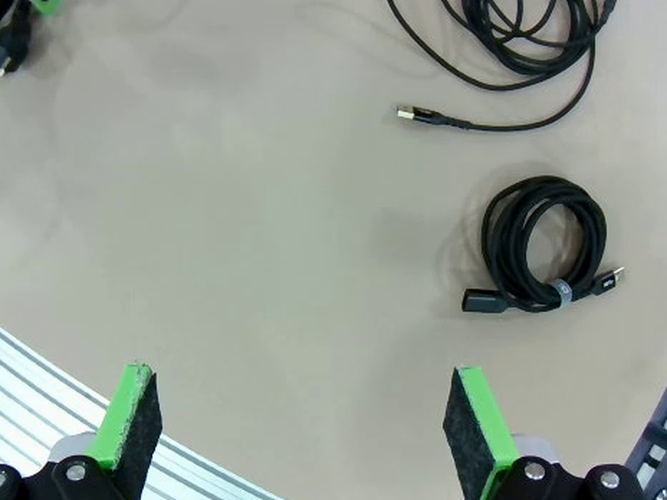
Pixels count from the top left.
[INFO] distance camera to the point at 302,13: 383mm
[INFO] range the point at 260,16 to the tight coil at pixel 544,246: 289mm
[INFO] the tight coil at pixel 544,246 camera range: 395mm
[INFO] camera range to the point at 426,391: 389mm
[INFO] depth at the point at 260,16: 381mm
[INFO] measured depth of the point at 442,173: 389mm
